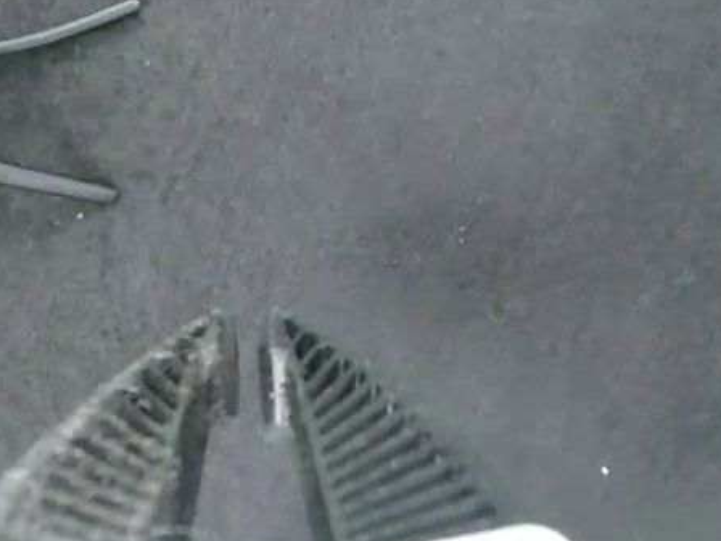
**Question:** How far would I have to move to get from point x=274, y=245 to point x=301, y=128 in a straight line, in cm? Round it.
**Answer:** About 3 centimeters, straight-line.

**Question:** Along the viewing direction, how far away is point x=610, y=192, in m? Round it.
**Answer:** Depth: 0.19 meters.

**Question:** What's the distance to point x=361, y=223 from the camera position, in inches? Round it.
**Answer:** Around 7 inches.

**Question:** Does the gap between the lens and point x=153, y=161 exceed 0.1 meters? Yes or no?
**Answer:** yes

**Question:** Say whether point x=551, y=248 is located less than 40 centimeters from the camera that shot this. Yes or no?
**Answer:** yes

